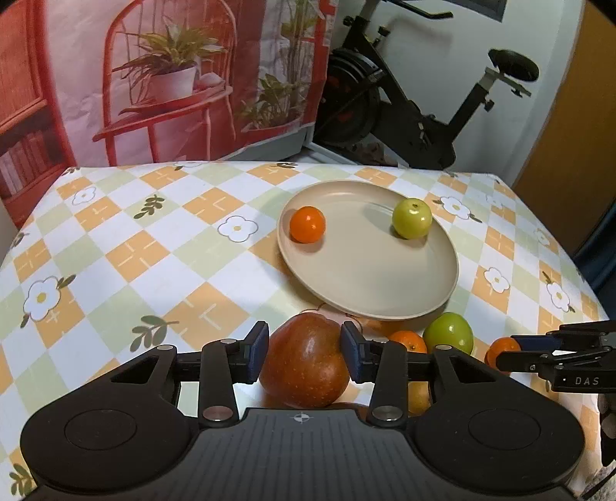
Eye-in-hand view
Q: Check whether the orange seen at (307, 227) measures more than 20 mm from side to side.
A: yes
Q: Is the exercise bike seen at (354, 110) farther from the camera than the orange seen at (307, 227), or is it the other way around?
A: the exercise bike
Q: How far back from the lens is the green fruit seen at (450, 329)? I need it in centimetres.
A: 21 cm
